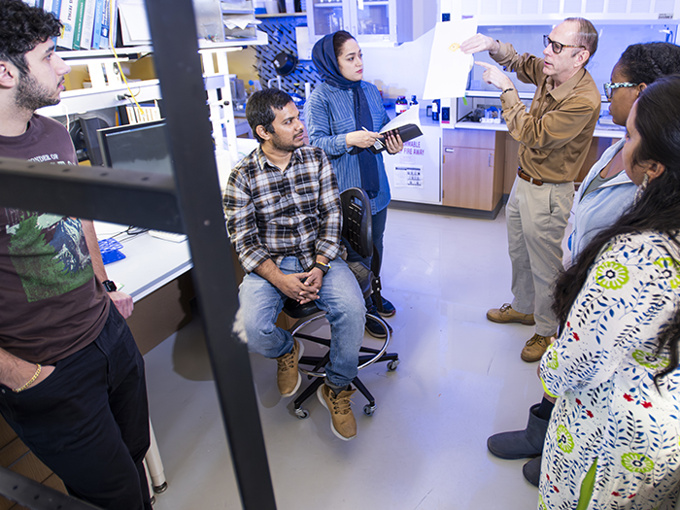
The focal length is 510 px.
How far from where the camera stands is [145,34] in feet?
6.97

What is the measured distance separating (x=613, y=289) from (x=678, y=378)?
0.79ft

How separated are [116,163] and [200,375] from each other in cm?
112

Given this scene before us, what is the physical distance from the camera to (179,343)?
9.36ft

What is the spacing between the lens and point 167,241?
7.47 ft

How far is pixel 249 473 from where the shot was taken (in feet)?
1.59

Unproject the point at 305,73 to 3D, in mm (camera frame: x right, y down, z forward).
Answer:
(-325, -1702, 4739)

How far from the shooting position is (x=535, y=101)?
238cm

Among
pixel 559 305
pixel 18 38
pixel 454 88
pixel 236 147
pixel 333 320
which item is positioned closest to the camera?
pixel 18 38

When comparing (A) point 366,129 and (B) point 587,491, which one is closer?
(B) point 587,491

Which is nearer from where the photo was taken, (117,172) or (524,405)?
(117,172)

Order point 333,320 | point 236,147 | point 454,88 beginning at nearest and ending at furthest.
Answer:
point 333,320, point 454,88, point 236,147

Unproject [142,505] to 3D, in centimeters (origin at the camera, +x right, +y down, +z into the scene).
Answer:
(-56, 71, 142)

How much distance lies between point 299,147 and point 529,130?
1.00 meters

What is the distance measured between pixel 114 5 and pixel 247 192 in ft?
2.96

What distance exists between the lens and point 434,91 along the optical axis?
2522 mm

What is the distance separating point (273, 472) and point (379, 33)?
121 inches

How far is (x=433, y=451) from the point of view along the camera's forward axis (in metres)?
2.04

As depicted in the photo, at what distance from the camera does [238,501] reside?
1864 millimetres

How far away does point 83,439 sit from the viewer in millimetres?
1220

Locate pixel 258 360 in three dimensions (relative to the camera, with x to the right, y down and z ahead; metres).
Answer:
(-0.43, 0.56, 2.65)

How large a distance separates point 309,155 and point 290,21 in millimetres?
3032
